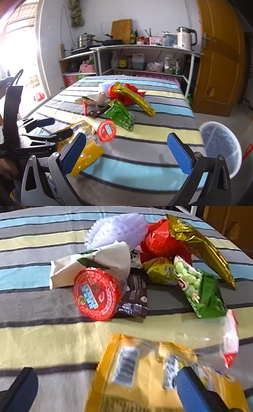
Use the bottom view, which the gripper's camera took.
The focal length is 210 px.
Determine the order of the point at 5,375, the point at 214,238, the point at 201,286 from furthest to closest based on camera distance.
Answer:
the point at 214,238, the point at 201,286, the point at 5,375

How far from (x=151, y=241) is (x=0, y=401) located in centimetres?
19.5

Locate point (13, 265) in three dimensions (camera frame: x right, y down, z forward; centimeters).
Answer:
(-14.5, -5.7, 24.3)

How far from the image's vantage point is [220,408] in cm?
7.8

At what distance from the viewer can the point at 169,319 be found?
205mm

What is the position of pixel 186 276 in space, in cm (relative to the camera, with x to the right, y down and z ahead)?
(6.0, -3.2, 20.3)

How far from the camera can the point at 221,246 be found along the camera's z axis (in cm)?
38.3

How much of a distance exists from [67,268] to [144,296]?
0.256 ft

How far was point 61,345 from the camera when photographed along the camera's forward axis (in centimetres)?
16.4

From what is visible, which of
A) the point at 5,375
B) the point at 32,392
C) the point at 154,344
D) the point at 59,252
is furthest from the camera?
the point at 59,252

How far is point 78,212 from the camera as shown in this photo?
0.417m

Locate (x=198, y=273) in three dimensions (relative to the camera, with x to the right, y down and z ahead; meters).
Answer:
(0.069, -0.033, 0.192)

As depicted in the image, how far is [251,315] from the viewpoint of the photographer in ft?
0.756

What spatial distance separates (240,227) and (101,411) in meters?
1.391

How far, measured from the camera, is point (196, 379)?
0.335 feet

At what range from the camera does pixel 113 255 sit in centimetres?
19.6

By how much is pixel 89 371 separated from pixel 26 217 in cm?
37.0

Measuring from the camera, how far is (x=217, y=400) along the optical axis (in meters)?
0.083

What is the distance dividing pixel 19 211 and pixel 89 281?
0.359 metres

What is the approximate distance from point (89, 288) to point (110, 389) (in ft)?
0.291

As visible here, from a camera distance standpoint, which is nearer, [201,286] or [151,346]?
[151,346]

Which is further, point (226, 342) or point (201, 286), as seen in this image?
point (201, 286)

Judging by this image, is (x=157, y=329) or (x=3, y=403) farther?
(x=157, y=329)
